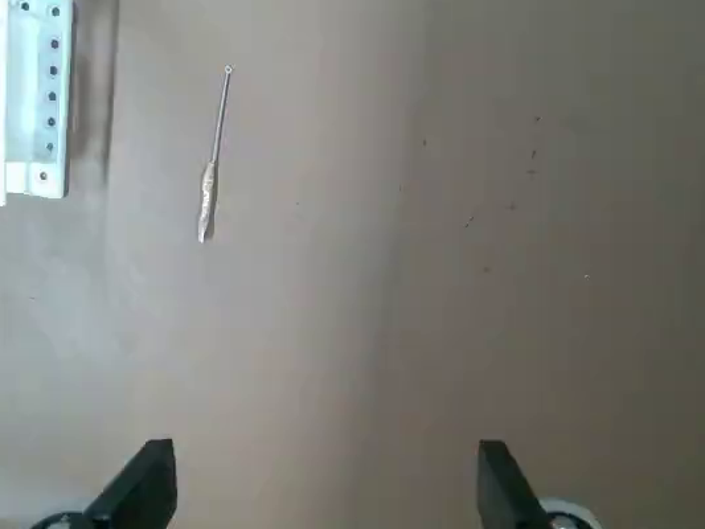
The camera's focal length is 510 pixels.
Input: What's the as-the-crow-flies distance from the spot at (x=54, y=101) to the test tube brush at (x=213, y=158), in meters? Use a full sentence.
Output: The estimated distance from the test tube brush at (x=213, y=158) to the spot at (x=54, y=101) is 0.182 meters.
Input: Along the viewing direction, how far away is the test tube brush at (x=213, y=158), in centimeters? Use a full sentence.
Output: The range from the camera to the test tube brush at (x=213, y=158) is 57.7 centimeters.
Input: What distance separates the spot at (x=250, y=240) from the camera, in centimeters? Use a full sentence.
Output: In camera coordinates, the spot at (x=250, y=240) has a depth of 59.1 centimeters.
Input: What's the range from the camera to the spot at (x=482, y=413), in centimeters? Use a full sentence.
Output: The spot at (x=482, y=413) sits 61.1 centimeters from the camera.
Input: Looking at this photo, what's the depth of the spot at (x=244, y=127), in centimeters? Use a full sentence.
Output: Along the camera's viewing axis, the spot at (x=244, y=127) is 56.8 centimeters out.
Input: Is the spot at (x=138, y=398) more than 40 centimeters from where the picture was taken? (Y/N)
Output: Y
